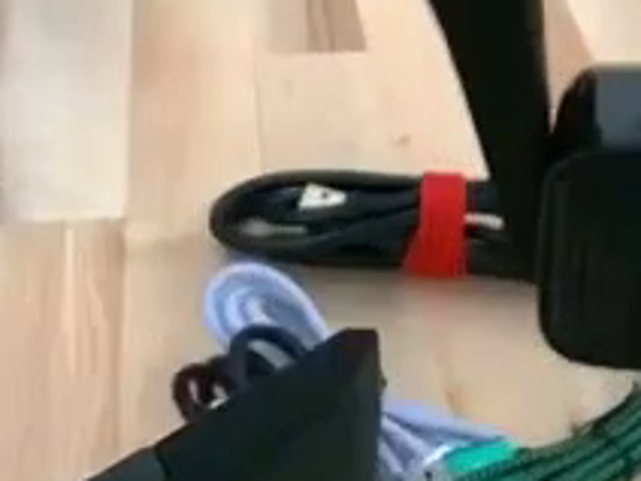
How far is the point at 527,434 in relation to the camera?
0.889 ft

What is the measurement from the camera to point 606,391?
279mm

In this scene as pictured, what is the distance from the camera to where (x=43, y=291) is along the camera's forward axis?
0.309 meters

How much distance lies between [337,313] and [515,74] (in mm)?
174

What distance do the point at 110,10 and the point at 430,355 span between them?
203 mm

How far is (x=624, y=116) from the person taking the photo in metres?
0.126

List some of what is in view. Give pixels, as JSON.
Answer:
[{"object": "red band", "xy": [430, 225]}]

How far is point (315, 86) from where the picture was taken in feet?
1.229

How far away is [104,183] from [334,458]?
26.1 cm

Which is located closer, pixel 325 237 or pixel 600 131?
pixel 600 131

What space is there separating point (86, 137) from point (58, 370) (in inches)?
3.76

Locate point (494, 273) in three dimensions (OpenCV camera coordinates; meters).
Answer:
(0.055, 0.011, 0.306)

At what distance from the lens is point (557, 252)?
125mm

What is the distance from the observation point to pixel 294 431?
0.269 feet

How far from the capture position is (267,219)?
315 mm

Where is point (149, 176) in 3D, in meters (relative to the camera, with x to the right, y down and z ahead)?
(-0.054, -0.021, 0.341)

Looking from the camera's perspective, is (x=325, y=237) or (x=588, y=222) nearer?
(x=588, y=222)

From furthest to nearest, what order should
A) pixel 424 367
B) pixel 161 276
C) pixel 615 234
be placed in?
pixel 161 276
pixel 424 367
pixel 615 234
